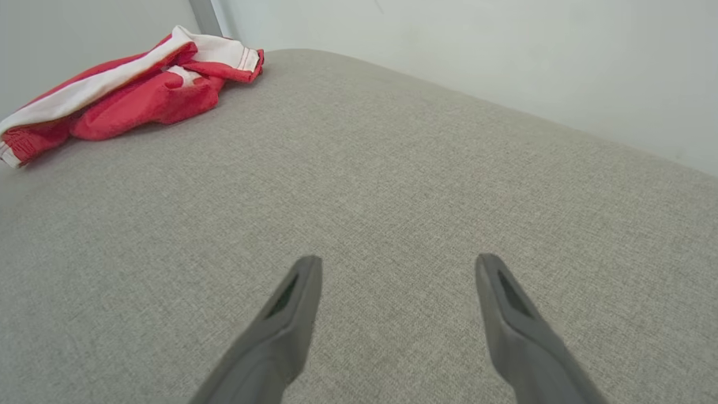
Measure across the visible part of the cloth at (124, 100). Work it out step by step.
Actual size ≈ 22.5 cm
Endpoints: (3, 160), (241, 44)
Size in the image = √((241 − 3)² + (160 − 44)²) = 265 px
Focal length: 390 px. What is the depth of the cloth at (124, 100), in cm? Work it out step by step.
Distance from the camera = focal length × actual size / size in the image = 390 × 22.5 / 265 = 33.1 cm
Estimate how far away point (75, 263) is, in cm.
22.0
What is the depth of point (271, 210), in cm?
23.3
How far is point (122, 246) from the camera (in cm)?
22.5
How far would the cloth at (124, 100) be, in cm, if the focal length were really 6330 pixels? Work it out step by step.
Distance from the camera = focal length × actual size / size in the image = 6330 × 22.5 / 265 = 537.5 cm
